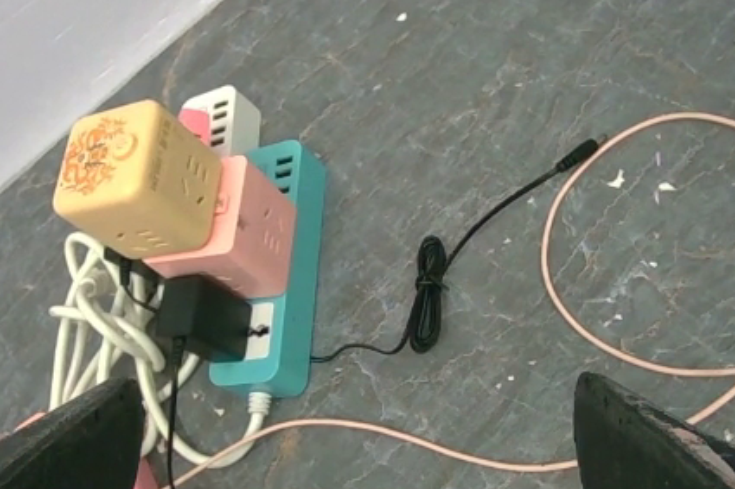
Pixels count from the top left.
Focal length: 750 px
To swap the yellow cube adapter at (140, 168) and the teal power strip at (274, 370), which way should someone at the camera slide the teal power strip, right or left? left
Would 'it's to the left of the teal power strip' be a correct hint for locating the yellow cube adapter at (140, 168) in this photo? yes
